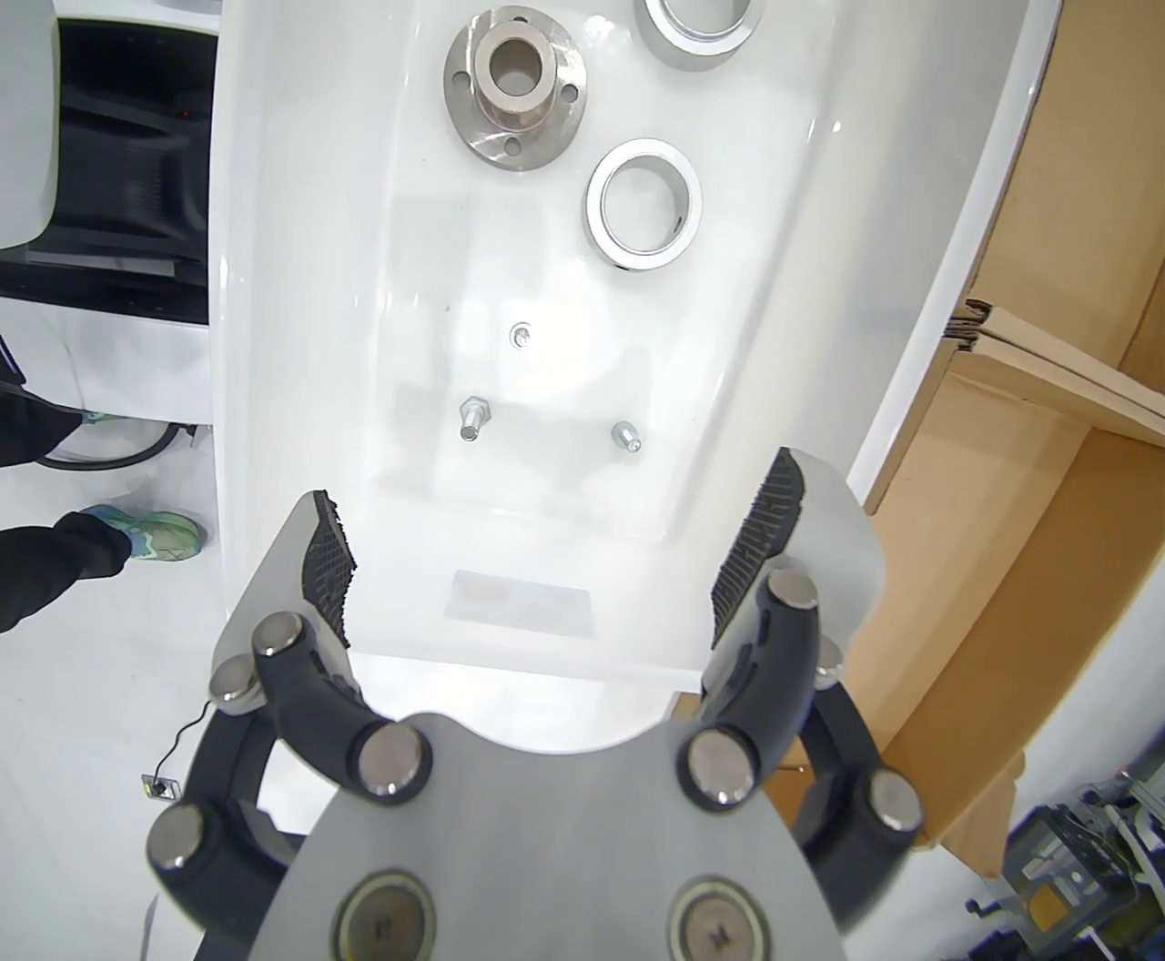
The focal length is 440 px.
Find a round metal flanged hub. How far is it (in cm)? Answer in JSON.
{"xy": [515, 75], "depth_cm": 15.7}
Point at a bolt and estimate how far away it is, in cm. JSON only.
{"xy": [624, 435], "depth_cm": 21.5}
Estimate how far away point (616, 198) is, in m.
0.187
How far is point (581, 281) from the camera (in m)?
0.199
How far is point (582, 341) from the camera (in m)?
0.208
